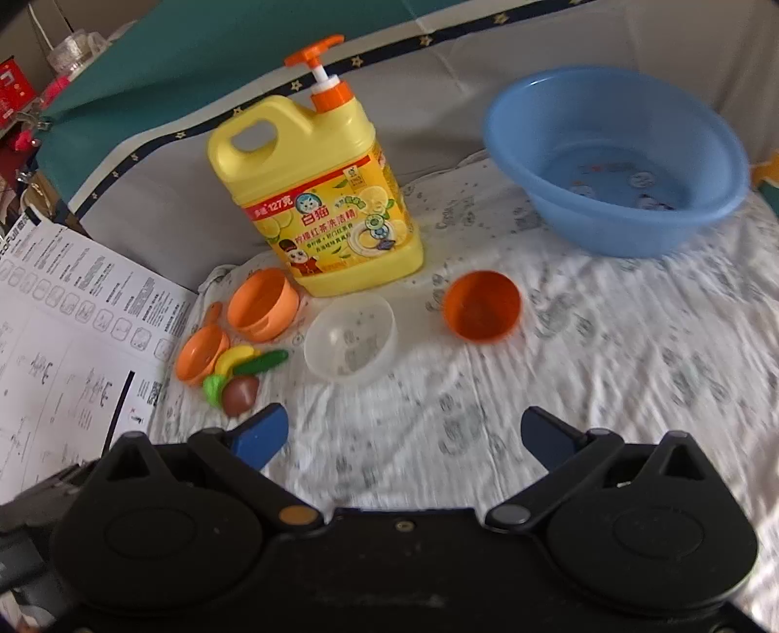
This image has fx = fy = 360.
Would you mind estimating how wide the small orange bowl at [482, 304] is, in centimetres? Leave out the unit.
6.5
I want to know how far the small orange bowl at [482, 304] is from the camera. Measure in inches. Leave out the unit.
12.4
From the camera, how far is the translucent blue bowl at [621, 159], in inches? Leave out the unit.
14.0
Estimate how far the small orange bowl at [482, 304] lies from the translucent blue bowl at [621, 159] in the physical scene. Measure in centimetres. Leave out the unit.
27.5
